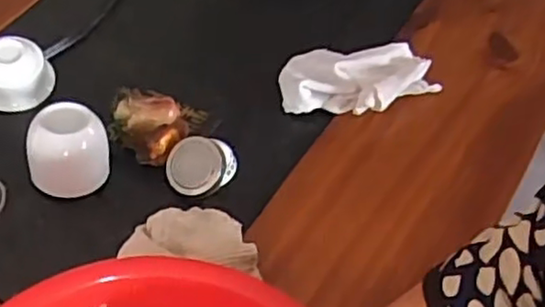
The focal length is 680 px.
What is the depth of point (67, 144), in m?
0.617
